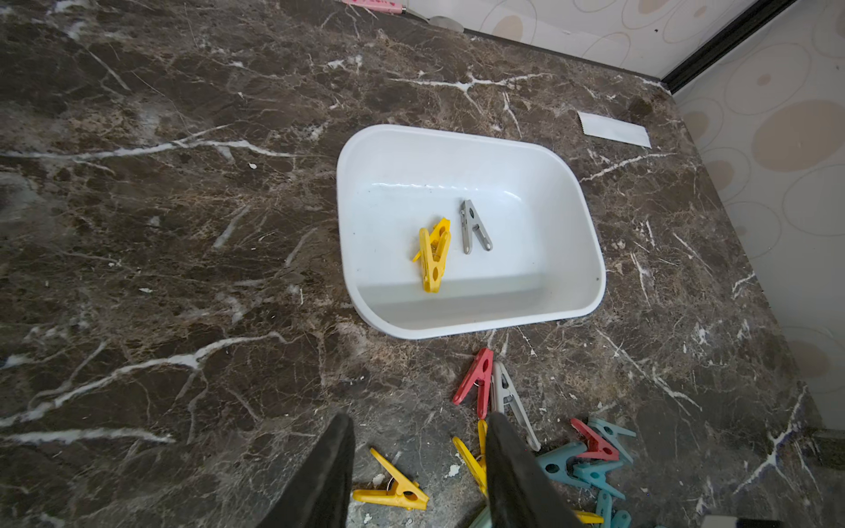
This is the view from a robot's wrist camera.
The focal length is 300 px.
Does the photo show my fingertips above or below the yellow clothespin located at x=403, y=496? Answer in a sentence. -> In the photo, the fingertips are above the yellow clothespin located at x=403, y=496.
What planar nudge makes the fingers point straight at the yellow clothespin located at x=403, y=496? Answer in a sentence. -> To point right at the yellow clothespin located at x=403, y=496, I need to shift 1.1 cm left and 15.2 cm down.
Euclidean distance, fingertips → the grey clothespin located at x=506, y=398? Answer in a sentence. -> From the end effector fingertips to the grey clothespin located at x=506, y=398 it is 20.2 cm.
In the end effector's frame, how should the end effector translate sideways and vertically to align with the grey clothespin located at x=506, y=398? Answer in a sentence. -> Aligning the claw with the grey clothespin located at x=506, y=398 in the gripper frame takes 8.0 cm right and 13.6 cm down.
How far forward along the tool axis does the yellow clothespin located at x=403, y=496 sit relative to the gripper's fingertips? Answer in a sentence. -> In the gripper's forward direction, the gap from the tips to the yellow clothespin located at x=403, y=496 measures 5.9 cm.
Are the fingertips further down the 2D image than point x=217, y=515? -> No.
